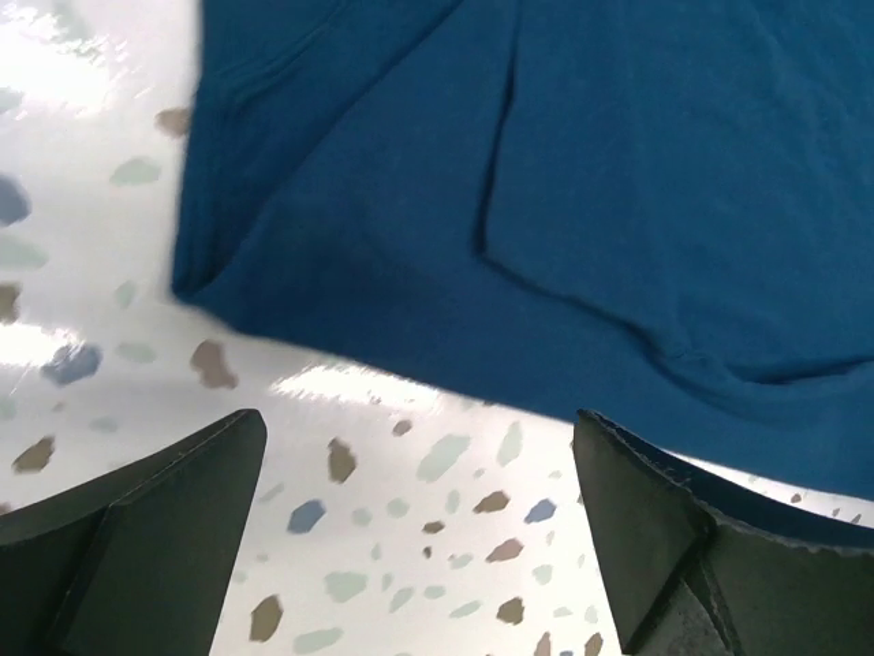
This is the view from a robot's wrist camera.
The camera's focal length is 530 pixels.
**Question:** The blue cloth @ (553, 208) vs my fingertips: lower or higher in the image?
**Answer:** higher

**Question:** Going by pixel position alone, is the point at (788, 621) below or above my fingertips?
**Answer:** below

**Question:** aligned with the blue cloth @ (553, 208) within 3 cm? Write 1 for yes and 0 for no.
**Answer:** 0

